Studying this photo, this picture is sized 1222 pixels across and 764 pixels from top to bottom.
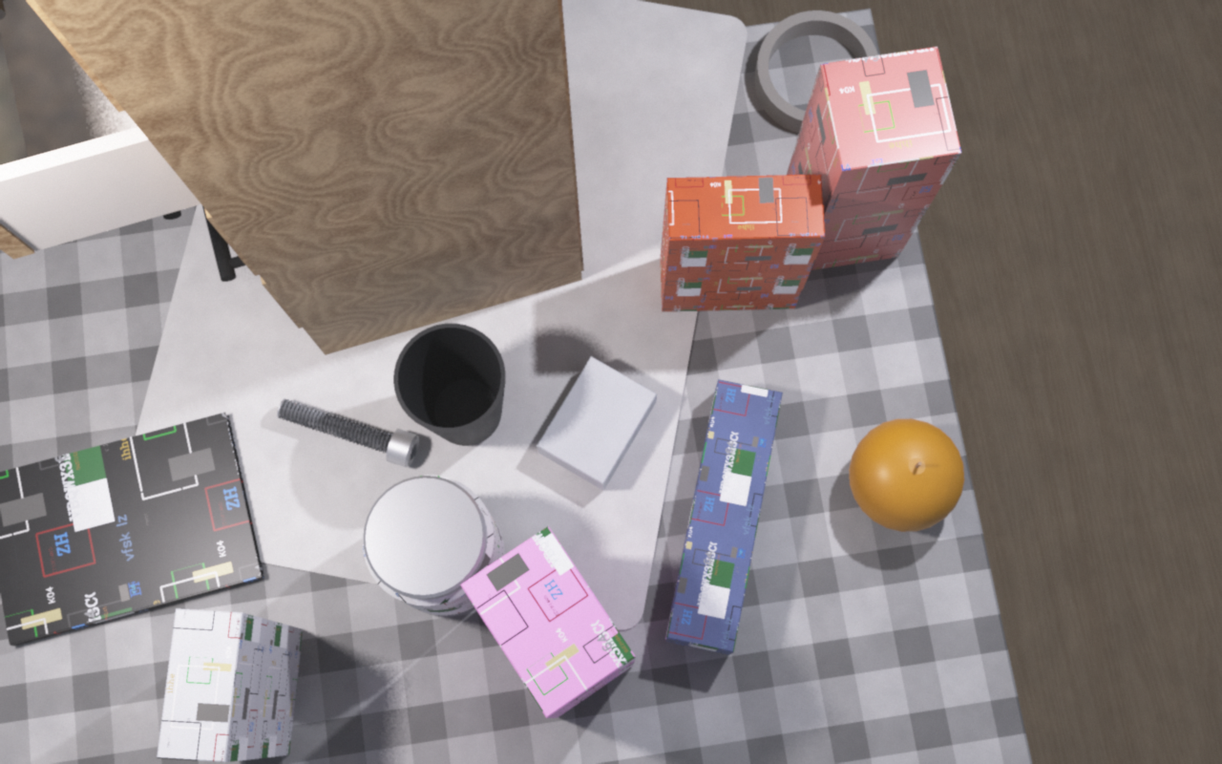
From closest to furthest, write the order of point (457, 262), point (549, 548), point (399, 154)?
point (399, 154) → point (549, 548) → point (457, 262)

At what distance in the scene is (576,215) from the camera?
3.035 ft

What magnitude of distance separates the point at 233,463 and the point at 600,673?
1.104 ft

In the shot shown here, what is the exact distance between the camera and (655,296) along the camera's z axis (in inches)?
41.72

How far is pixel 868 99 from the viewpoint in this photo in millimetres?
877

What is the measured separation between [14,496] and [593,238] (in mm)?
457

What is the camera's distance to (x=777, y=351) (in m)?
1.051

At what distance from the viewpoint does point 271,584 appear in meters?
1.015

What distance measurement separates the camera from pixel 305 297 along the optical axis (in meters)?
0.921

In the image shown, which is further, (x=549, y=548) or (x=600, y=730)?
(x=600, y=730)

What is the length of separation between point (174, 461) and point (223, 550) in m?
0.075

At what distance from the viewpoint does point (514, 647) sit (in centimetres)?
85.4

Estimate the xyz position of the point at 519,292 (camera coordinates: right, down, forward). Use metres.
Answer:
(-0.067, -0.066, 1.047)

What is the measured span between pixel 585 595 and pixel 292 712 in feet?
0.863

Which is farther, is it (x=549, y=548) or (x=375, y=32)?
(x=549, y=548)

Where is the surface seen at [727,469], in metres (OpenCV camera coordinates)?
(0.081, 0.061, 0.989)

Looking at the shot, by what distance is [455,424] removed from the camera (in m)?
1.034
